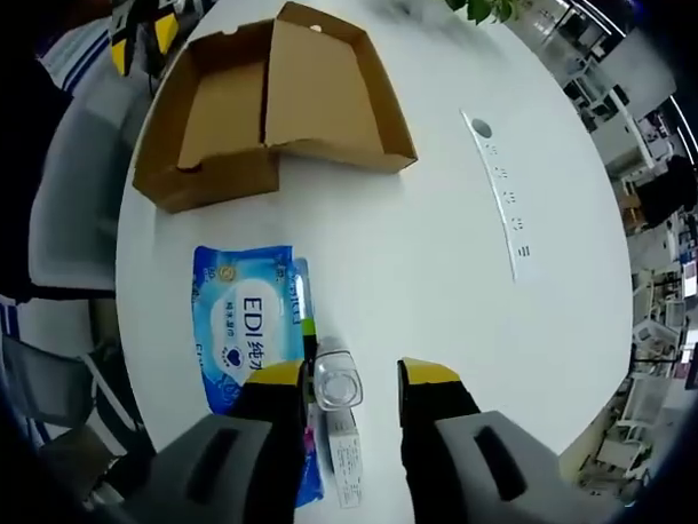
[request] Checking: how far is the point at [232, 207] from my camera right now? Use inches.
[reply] 10.2
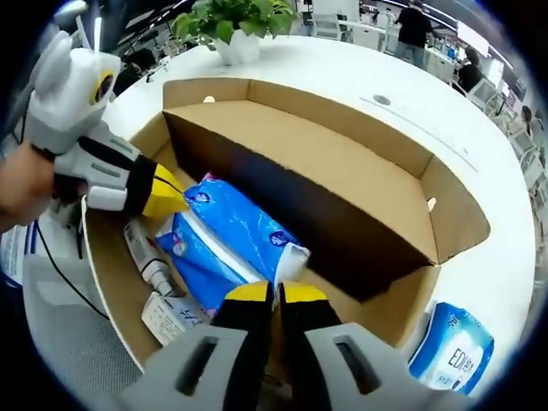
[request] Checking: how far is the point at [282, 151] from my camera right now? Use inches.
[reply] 4.7
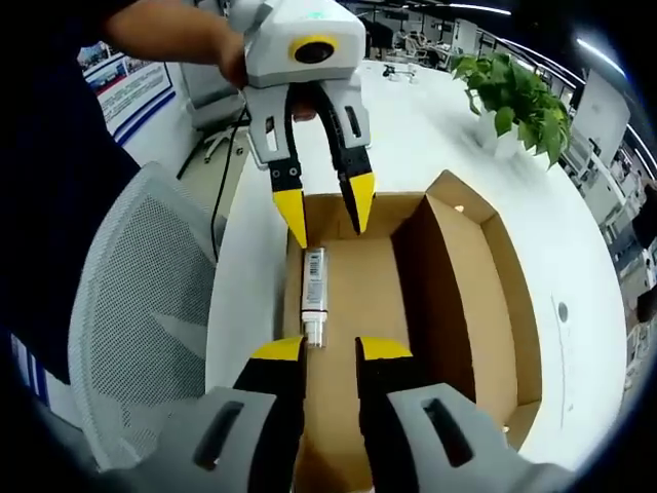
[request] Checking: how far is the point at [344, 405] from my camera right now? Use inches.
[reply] 7.4
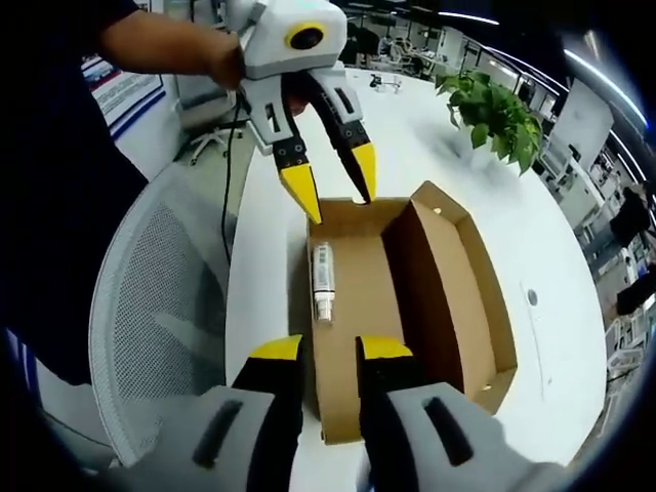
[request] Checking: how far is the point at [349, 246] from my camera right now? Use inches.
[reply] 13.9
